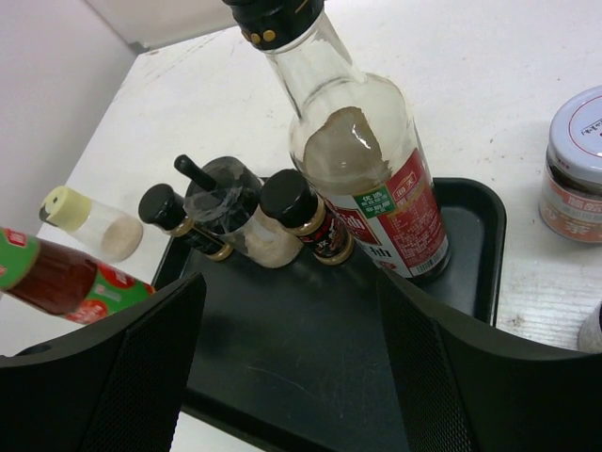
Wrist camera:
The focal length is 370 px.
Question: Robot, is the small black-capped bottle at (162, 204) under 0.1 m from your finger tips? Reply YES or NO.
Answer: NO

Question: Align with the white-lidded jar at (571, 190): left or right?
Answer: For the white-lidded jar at (571, 190), it's right.

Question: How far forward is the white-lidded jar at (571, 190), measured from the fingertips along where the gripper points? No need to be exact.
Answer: Roughly 8 cm.

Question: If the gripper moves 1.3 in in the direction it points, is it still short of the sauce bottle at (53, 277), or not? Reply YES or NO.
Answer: YES

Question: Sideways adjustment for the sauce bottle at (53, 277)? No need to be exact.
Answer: My estimate is 17 cm left.

